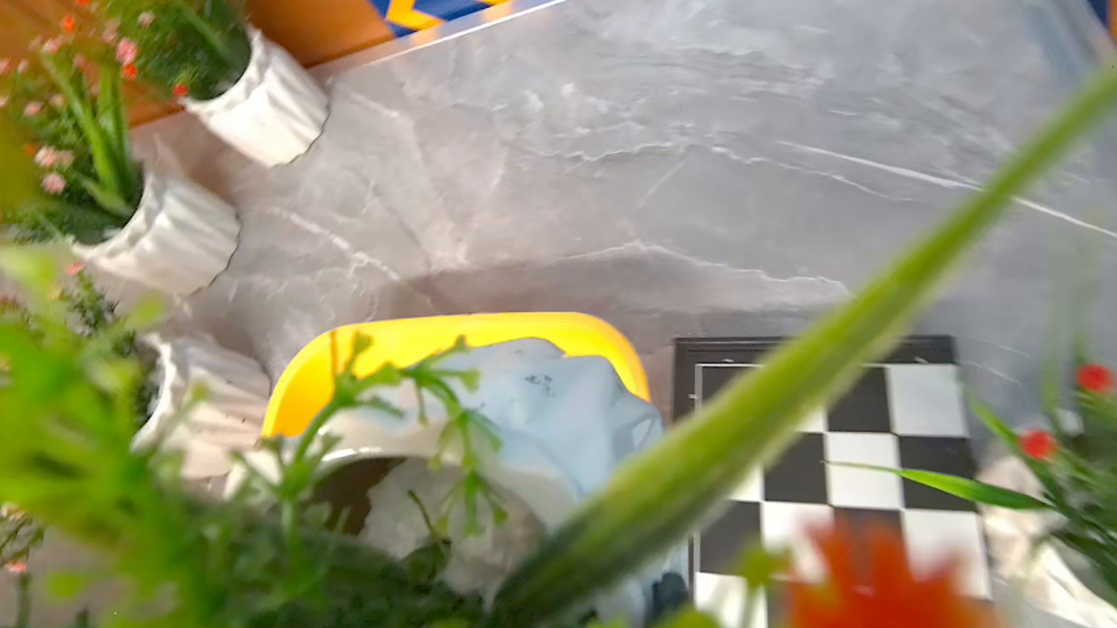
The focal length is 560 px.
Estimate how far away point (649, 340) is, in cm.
39.8
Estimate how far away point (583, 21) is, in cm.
51.9
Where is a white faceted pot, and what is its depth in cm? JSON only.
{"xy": [266, 114], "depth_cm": 49.4}
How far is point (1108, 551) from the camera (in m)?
0.20
